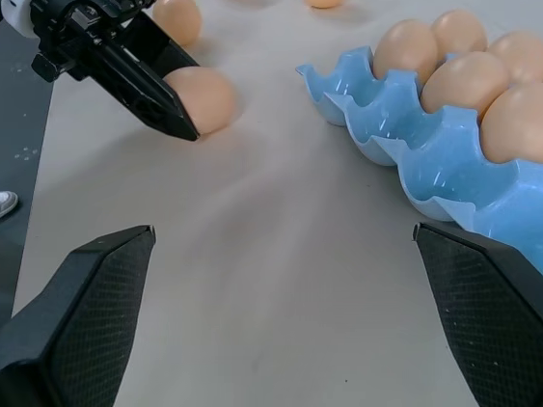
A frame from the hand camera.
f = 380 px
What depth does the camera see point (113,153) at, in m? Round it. Maybe 0.24m.
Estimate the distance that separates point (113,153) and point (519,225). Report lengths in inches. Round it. 9in
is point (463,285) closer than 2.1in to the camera No.
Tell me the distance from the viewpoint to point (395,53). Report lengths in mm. It's about 244mm away.
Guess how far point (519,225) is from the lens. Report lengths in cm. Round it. 18cm or so.
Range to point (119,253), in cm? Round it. Roughly 8cm.
